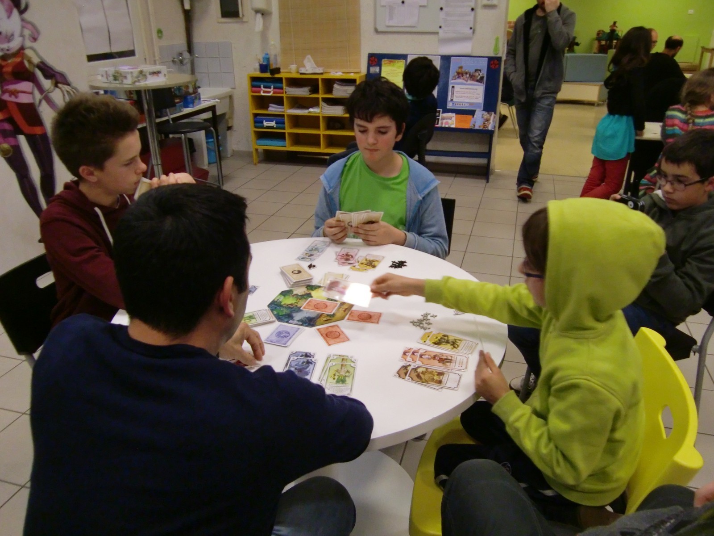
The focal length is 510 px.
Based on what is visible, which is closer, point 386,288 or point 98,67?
point 386,288

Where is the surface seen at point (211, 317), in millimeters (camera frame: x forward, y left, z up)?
(892, 255, -88)

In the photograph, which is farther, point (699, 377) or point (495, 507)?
point (699, 377)

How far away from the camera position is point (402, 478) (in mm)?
1720

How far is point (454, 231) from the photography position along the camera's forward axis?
4230mm

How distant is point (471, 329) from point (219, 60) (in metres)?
5.76

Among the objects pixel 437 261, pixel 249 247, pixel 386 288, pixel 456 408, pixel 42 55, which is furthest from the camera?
pixel 42 55

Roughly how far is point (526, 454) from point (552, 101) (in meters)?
4.47

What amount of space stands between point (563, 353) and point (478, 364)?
0.70ft

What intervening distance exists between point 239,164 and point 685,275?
528 cm

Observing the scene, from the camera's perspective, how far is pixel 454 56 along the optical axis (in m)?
5.36

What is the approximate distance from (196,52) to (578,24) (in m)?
10.4

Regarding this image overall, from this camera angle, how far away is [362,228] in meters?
1.97

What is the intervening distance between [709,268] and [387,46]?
4571mm

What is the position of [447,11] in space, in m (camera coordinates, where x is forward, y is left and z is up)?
(5.22, -0.94, 2.64)

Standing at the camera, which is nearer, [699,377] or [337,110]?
[699,377]

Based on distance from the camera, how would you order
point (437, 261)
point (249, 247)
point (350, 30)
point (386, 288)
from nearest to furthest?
point (249, 247) < point (386, 288) < point (437, 261) < point (350, 30)

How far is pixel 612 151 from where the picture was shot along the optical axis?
13.5 ft

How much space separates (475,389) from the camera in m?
1.22

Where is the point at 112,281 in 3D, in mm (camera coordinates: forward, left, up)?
(1651, 796, -43)

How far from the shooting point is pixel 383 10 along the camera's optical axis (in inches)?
212

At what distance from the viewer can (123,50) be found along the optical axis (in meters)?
5.00

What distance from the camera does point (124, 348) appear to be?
817mm
